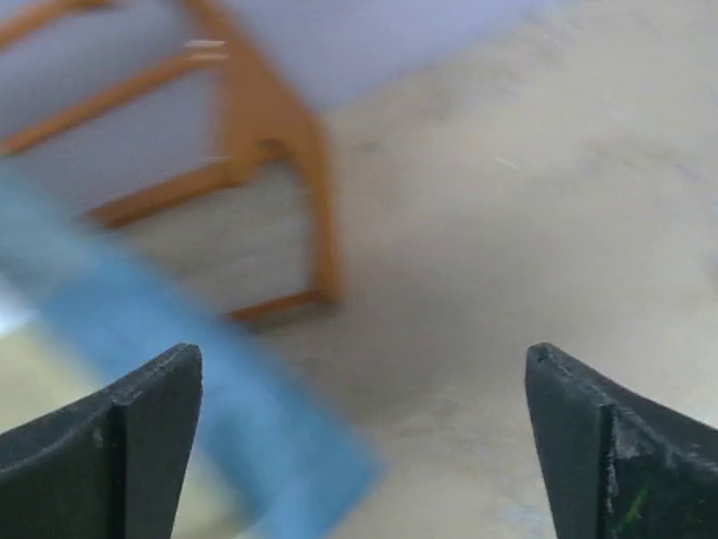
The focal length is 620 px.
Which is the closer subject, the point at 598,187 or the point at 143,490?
the point at 143,490

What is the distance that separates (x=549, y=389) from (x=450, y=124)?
469 millimetres

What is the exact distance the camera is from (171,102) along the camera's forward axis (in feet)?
1.875

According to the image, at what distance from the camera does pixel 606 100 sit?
1.667ft

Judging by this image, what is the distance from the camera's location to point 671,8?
1.683ft

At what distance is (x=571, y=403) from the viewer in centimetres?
11.8

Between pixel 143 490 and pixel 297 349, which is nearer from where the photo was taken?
pixel 143 490

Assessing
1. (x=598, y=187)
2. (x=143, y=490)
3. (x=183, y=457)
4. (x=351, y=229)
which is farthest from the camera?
(x=351, y=229)

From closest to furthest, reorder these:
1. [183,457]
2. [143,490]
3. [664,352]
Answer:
[143,490] < [183,457] < [664,352]

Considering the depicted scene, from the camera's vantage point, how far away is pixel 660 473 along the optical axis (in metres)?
0.082

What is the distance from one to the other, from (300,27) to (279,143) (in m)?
0.117

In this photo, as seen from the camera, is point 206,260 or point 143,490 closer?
point 143,490

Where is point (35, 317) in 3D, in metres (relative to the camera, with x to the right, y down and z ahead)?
(-0.144, 0.022, 0.277)

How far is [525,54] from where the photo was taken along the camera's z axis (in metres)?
0.564

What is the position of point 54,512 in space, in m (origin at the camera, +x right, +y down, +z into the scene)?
(-0.040, 0.032, 0.081)

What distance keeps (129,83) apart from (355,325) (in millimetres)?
288

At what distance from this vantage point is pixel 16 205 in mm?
310

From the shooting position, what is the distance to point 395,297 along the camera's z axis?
0.526 metres

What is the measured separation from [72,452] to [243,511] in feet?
0.544

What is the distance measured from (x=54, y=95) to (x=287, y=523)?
47.4cm

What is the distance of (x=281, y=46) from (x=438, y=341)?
30.2cm

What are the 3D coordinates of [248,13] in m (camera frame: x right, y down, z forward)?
(-0.094, -0.217, 0.535)

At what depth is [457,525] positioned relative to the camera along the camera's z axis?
429 millimetres
